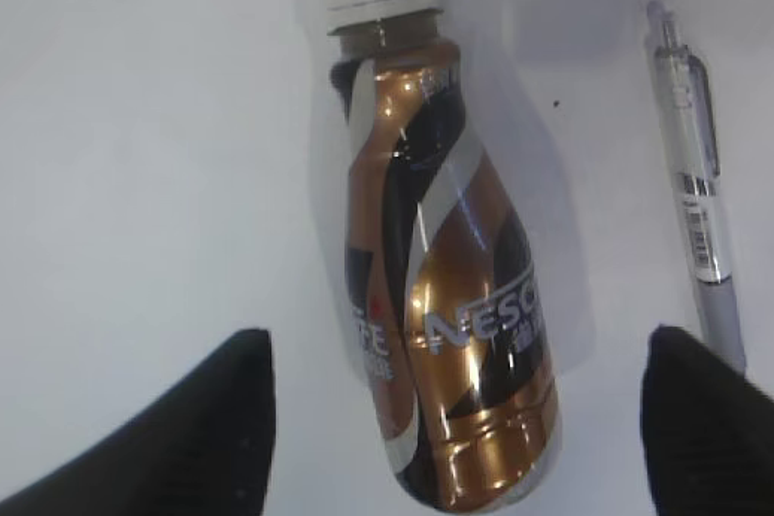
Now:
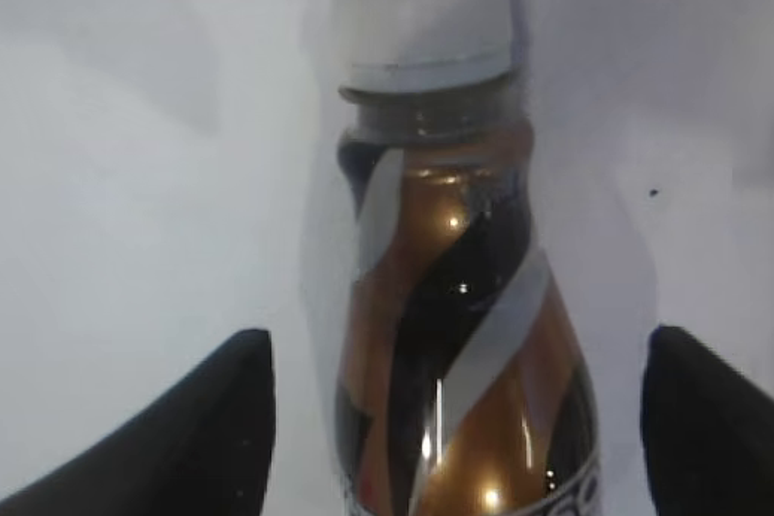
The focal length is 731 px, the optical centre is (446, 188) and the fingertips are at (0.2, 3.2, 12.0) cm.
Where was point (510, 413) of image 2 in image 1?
[464, 234]
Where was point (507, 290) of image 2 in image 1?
[452, 150]
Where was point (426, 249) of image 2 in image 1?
[395, 125]
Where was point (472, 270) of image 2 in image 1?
[426, 140]
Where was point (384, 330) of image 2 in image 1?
[374, 187]
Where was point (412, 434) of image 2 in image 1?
[400, 255]
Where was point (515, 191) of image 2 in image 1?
[450, 85]
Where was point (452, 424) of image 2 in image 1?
[427, 244]
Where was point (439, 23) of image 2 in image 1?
out of view
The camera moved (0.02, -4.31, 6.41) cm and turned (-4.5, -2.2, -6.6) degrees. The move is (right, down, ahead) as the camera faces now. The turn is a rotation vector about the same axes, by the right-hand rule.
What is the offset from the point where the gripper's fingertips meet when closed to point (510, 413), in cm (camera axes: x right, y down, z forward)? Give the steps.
Same point in image 1: (464, 234)
Lens distortion: small
With the camera's turn undone = (464, 234) rotated by (4.5, 2.2, 6.6) degrees = (490, 180)
Parallax in y = 180 - 413 = -233 px
Pixels from centre = 180 - 188 = -8 px
Depth = (focal length * move down - pixels from centre * move ahead) / parallax = (731 * (-4.31) - (-8) * 6.41) / (-233) = (-3150.61 - (-51.28)) / (-233) = -3099.33 / (-233) = 13.3 cm
Right of the camera = (x - centre x) * depth / focal length = (510 - 446) * 13.3 / 731 = 1.2 cm
Down from the camera = (y - centre y) * depth / focal length = (413 - 188) * 13.3 / 731 = 4.1 cm
From the fingertips = (right, down, depth) - fingertips = (1.2, 4.1, 13.3) - (0.2, 3.2, 12.0) = (1.0, 0.9, 1.3) cm
If I closed now, would that point be between the fingertips? maybe
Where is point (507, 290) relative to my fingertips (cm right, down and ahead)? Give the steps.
Same point in image 1: (452, 150)
Lens distortion: small
With the camera's turn undone = (452, 150) rotated by (4.5, 2.2, 6.6) degrees = (488, 95)
Parallax in y = 95 - 290 = -195 px
Pixels from centre = 95 - 188 = -93 px
Depth = (focal length * move down - pixels from centre * move ahead) / parallax = (731 * (-4.31) - (-93) * 6.41) / (-195) = (-3150.61 - (-596.13)) / (-195) = -2554.48 / (-195) = 13.1 cm
Right of the camera = (x - centre x) * depth / focal length = (507 - 446) * 13.1 / 731 = 1.1 cm
Down from the camera = (y - centre y) * depth / focal length = (290 - 188) * 13.1 / 731 = 1.8 cm
From the fingertips = (right, down, depth) - fingertips = (1.1, 1.8, 13.1) - (0.2, 3.2, 12.0) = (0.9, -1.4, 1.1) cm
If I closed now, would that point be between the fingertips? maybe
